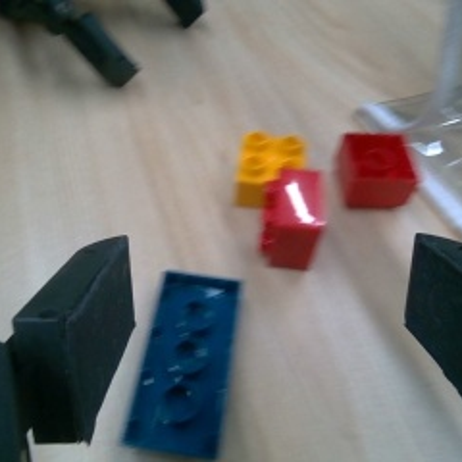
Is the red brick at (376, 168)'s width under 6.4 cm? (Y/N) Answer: Y
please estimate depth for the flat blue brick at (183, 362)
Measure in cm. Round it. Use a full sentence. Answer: The flat blue brick at (183, 362) lies at roughly 15 cm from the camera.
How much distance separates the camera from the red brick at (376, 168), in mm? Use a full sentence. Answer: The distance from the camera to the red brick at (376, 168) is 194 mm.
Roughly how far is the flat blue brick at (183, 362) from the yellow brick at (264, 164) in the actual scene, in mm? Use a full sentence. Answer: The estimated distance from the yellow brick at (264, 164) to the flat blue brick at (183, 362) is 93 mm.
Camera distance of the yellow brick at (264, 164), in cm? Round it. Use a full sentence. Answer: The yellow brick at (264, 164) has a depth from the camera of 19 cm.
